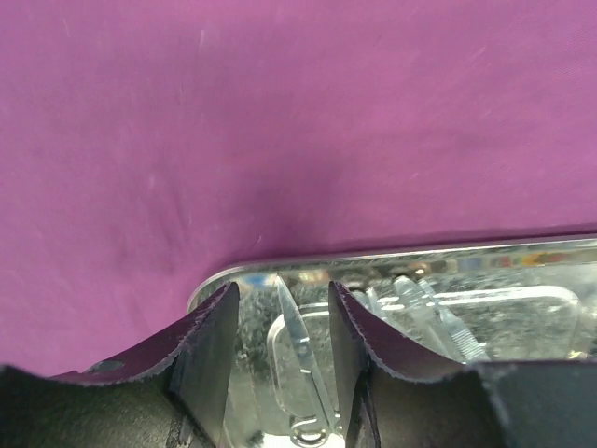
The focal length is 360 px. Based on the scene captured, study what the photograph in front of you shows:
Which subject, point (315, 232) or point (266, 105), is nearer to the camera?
point (266, 105)

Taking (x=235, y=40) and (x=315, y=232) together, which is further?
(x=315, y=232)

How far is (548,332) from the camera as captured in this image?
0.200 metres

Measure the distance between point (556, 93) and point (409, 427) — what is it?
0.498 feet

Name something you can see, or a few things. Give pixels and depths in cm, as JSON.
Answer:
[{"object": "thin blade", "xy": [298, 346], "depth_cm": 19.7}, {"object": "tray", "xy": [392, 255], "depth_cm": 17.2}]

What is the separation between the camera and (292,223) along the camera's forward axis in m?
0.166

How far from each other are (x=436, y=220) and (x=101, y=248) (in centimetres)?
15.6

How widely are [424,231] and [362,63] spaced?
80 millimetres

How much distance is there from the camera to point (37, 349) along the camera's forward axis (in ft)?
0.637

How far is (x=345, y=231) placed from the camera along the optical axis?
16.9 cm

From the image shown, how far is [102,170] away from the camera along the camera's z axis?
15.2cm

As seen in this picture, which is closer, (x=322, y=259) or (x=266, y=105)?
(x=266, y=105)

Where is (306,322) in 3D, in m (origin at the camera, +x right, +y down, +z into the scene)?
(0.001, 0.050, 0.190)

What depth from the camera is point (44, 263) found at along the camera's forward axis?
17.1 centimetres

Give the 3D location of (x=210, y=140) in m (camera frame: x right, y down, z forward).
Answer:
(-0.039, -0.035, 0.149)

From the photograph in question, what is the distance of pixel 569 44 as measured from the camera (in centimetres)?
13.7

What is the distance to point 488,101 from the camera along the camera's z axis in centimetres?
14.5
